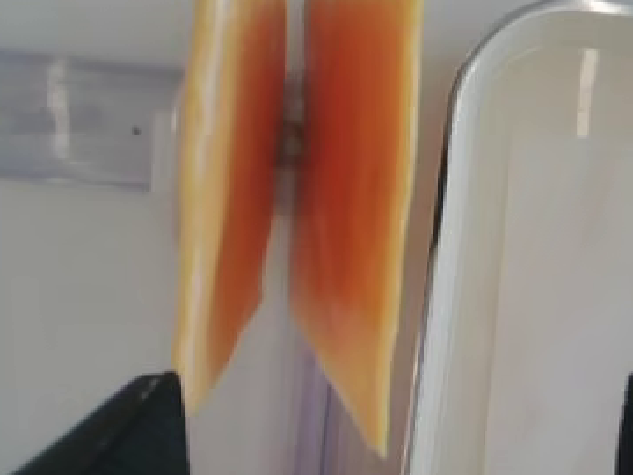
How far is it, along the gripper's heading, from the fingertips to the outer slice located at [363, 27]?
roughly 0.066 metres
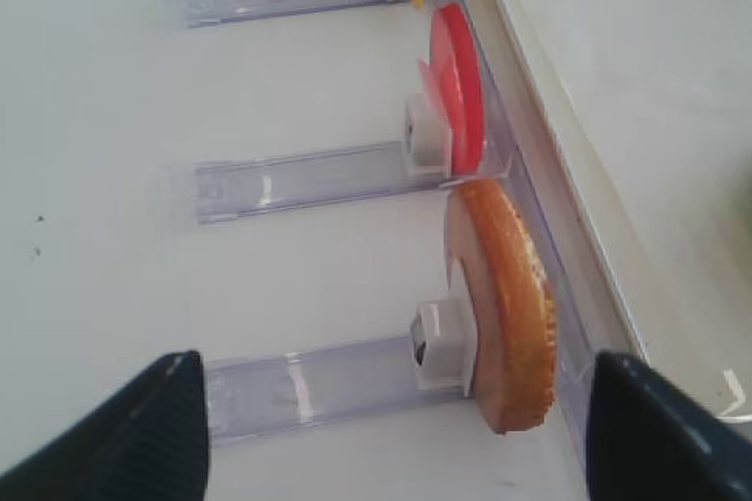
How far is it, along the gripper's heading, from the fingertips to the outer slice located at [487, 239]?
roughly 0.137 metres
